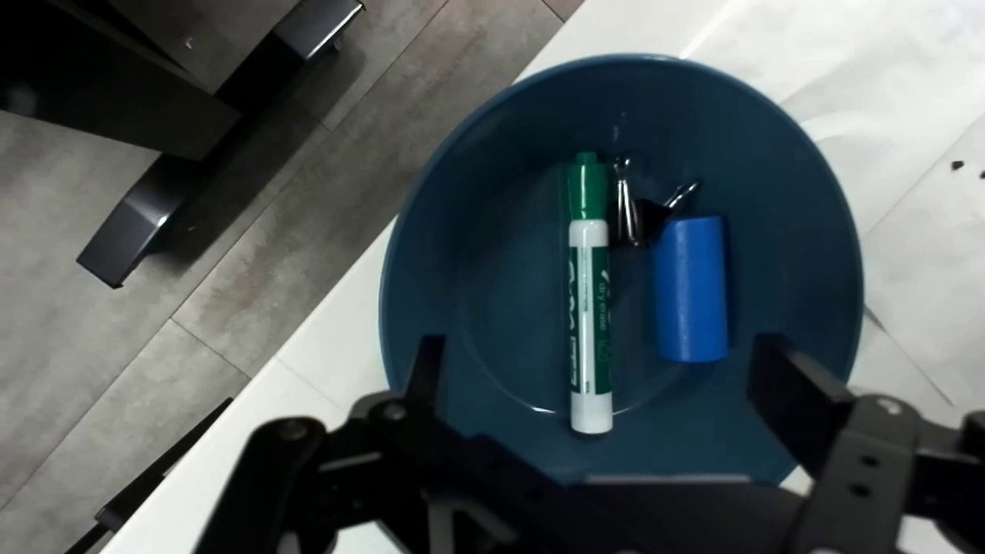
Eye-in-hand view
**Question:** Jaw opening for the blue cylinder?
A. 0.7 in
B. 1.9 in
C. 1.1 in
**Answer:** C.

**Question:** Estimate the distance that separates the blue cylinder seen at column 689, row 251 and the marker seen at column 589, row 383.
A. 2.7 in
B. 4.2 in
C. 1.8 in
D. 6.4 in
**Answer:** A.

**Question:** Estimate how far from the lens the blue cylinder is.
A. 5.0 in
B. 31.2 in
C. 16.9 in
D. 9.2 in
**Answer:** D.

